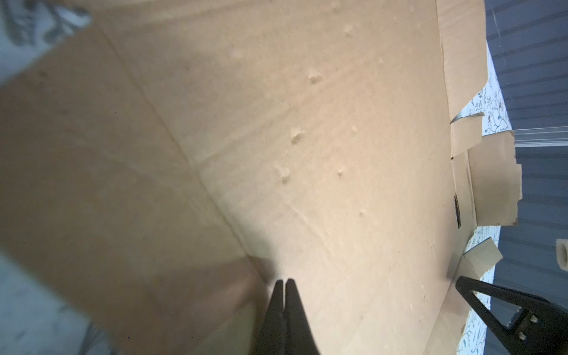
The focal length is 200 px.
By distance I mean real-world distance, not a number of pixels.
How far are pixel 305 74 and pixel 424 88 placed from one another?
16.0 centimetres

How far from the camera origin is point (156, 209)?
0.073 meters

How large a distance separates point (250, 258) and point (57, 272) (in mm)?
64

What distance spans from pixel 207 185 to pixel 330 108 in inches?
3.10

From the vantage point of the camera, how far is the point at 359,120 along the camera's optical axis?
0.435 feet

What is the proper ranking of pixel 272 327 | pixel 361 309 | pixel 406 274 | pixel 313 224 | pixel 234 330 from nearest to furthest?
pixel 272 327 < pixel 234 330 < pixel 313 224 < pixel 361 309 < pixel 406 274

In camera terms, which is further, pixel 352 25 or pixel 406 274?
pixel 406 274

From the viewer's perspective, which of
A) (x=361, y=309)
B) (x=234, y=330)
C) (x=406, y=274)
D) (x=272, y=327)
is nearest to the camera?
(x=272, y=327)

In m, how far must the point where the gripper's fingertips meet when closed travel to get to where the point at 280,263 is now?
0.014

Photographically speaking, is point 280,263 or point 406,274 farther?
point 406,274

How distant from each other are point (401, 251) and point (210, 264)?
0.558 feet

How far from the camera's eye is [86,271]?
64mm

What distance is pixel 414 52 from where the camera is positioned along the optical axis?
0.177 metres

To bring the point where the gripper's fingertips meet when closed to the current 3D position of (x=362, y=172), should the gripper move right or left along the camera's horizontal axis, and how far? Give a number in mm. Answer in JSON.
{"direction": "right", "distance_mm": 54}

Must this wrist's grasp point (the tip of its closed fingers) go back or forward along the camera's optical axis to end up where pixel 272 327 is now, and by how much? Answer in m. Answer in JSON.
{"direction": "back", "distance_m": 0.027}

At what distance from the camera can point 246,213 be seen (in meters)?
0.093

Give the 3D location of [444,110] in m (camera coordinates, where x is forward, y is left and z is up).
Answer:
(0.234, -0.188, 0.074)

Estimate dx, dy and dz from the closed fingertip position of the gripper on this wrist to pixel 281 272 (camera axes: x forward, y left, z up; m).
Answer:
(0.012, 0.001, 0.004)

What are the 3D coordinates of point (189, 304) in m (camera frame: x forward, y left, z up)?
(0.082, 0.039, -0.049)

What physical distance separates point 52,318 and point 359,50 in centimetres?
18.0

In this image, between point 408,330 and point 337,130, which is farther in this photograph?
point 408,330

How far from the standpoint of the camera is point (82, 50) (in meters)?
0.059

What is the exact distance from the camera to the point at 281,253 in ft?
0.345

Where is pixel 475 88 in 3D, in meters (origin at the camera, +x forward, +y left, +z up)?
(0.278, -0.267, 0.117)

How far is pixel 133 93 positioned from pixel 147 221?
4.2cm

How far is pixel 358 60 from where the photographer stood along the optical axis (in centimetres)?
12.9

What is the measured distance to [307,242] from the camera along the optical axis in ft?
0.370
